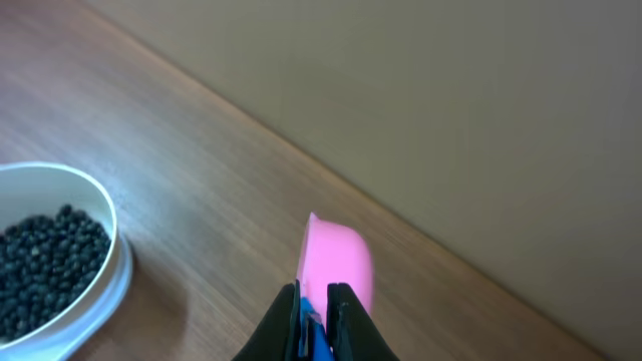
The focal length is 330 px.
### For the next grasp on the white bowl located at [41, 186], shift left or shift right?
left

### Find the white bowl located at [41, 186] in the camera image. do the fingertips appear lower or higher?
lower

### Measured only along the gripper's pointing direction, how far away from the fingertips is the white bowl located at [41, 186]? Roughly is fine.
9 inches

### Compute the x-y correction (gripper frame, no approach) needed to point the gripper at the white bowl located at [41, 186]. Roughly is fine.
left 11 inches, down 3 inches

